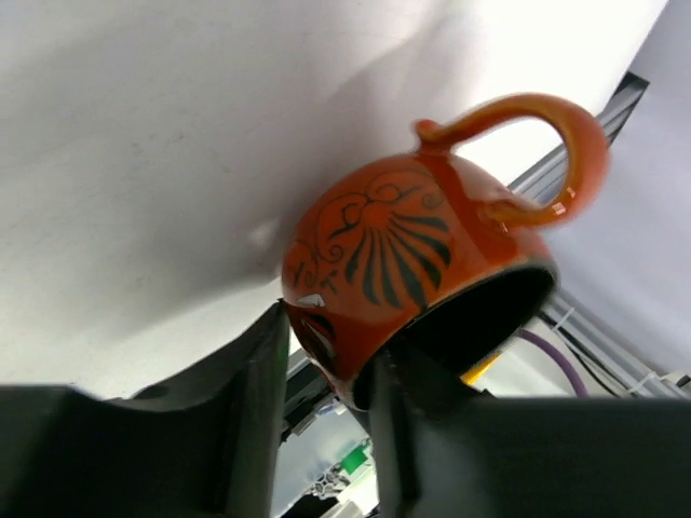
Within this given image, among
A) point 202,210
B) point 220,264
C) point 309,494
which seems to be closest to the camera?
point 202,210

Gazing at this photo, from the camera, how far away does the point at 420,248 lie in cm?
10.8

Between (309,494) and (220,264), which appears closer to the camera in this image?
(220,264)

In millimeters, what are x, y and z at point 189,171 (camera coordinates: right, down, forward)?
(-36, -21, 99)

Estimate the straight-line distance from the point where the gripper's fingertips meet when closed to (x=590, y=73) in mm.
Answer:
202

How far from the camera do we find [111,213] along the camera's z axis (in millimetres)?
92

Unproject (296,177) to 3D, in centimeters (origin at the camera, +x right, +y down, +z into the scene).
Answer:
(-1.4, -2.5, 12.5)

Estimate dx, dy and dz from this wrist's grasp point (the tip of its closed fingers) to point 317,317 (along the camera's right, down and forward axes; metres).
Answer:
(-0.001, -0.002, -0.033)

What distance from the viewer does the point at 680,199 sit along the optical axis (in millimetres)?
353

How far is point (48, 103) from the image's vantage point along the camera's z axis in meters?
0.070

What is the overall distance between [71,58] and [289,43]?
0.142ft

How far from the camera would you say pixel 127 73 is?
0.246 feet

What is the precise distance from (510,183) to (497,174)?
42mm

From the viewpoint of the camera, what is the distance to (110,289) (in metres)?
0.108

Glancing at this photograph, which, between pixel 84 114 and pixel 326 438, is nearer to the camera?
pixel 84 114

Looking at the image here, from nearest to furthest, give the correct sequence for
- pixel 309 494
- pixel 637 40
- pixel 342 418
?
pixel 637 40 → pixel 342 418 → pixel 309 494

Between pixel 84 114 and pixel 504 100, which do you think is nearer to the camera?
pixel 84 114

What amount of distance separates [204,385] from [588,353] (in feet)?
1.834

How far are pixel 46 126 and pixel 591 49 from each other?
0.234 meters

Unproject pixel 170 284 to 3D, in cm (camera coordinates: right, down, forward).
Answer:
(-5.0, 0.6, 12.1)

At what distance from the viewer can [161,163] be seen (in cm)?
9.2

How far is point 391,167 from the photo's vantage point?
0.125 metres

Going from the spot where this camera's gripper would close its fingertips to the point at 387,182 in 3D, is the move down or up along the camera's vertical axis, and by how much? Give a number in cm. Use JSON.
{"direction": "up", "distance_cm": 4.0}

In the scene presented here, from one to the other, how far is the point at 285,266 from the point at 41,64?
78 millimetres

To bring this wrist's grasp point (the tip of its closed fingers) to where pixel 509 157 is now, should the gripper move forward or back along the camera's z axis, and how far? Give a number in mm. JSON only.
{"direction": "forward", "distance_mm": 86}

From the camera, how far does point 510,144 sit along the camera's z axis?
0.223 metres

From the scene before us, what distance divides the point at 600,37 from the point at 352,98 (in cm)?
16.3
